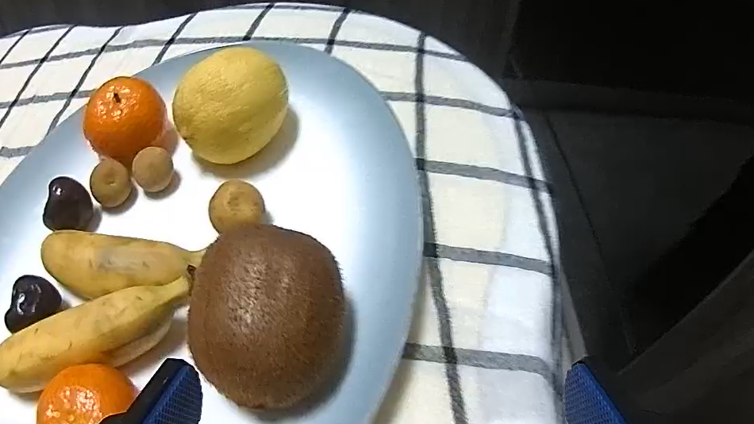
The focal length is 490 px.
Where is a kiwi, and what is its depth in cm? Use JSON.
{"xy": [266, 300], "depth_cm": 14.9}
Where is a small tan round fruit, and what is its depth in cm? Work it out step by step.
Location: (236, 203)
Edges: (208, 211), (261, 196)
Apparent span = √((261 - 208)² + (211 - 196)²) = 55 px
True span ≈ 2.4 cm
Depth = focal length · true span / apparent span = 490 · 2.4 / 55 = 21.4 cm
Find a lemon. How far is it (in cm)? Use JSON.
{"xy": [231, 99], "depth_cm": 21.2}
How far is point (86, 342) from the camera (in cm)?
15.6
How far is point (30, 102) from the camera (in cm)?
28.6
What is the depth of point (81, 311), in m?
0.160
